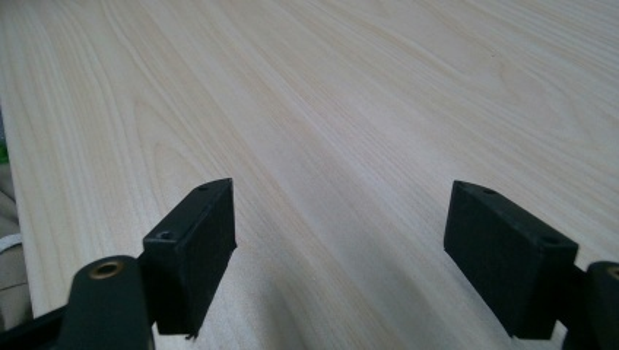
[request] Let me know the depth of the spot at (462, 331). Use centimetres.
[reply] 10.7 centimetres
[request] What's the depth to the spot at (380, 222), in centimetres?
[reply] 13.1 centimetres
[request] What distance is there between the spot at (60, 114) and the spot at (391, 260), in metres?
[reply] 0.196 metres
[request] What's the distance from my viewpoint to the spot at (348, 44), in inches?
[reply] 7.8 inches
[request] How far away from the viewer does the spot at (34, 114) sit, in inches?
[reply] 7.2 inches
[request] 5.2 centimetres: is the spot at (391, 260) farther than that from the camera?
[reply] yes
